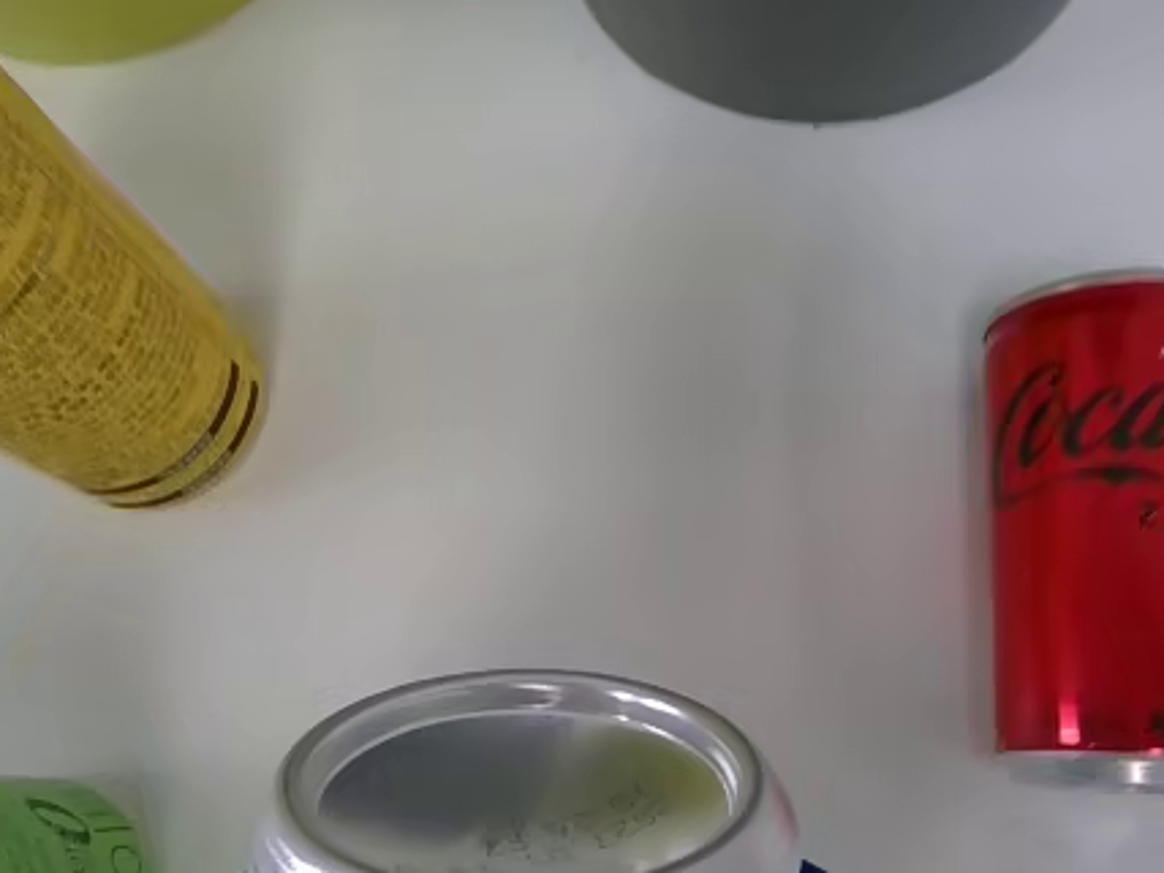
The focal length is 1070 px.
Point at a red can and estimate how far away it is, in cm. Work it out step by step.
Position in the image: (1086, 412)
Opposite edges: (1085, 278), (1085, 779)
Size in the image = 779 - 278 = 501 px
Actual size: about 10.9 cm
Distance from the camera = focal length * actual size / size in the image = 1070 * 10.9 / 501 = 23.3 cm
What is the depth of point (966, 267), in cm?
28.6
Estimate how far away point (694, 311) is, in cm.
29.3
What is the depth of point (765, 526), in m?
0.275
